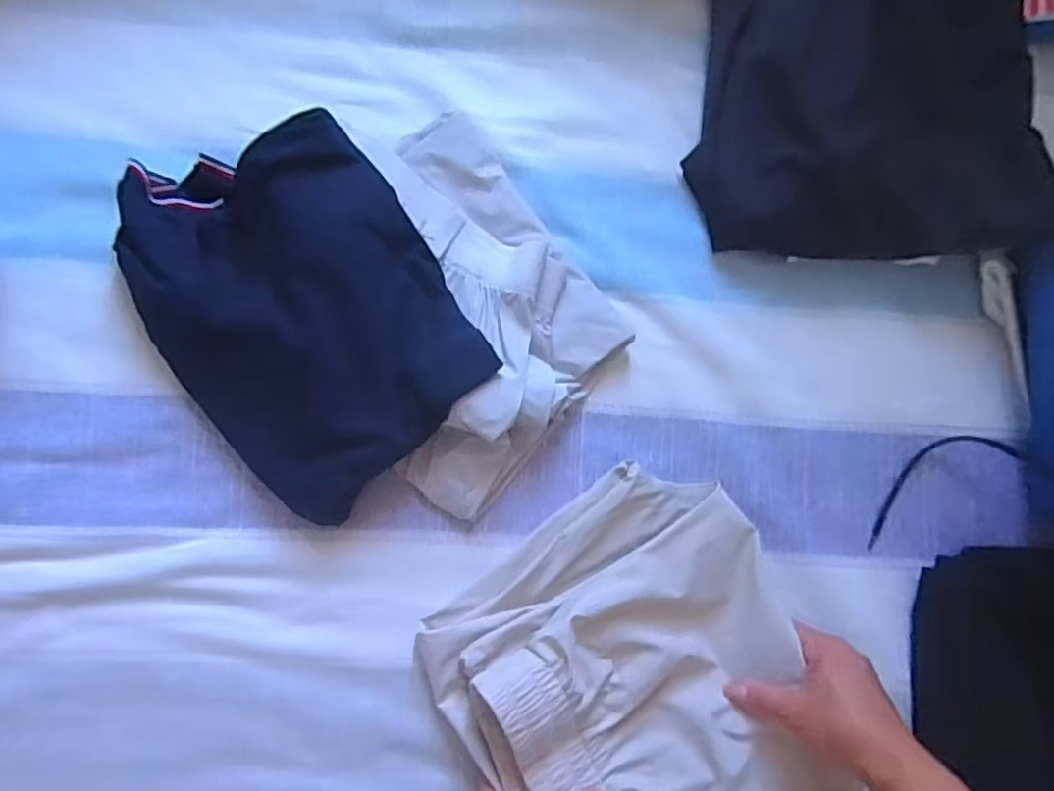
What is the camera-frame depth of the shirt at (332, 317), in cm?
49.1
